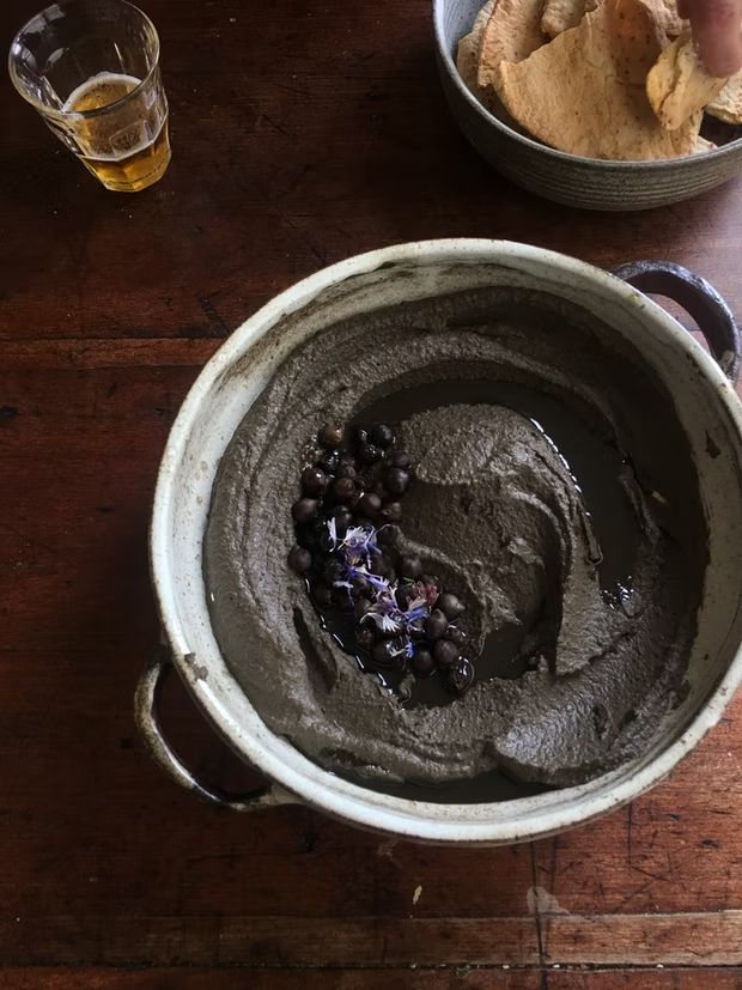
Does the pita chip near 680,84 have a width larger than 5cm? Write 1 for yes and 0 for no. 0
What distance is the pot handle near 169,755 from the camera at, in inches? 22.2in.
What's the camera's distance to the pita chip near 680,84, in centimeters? 62.6cm.
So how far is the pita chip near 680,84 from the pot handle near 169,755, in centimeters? 38.6cm.
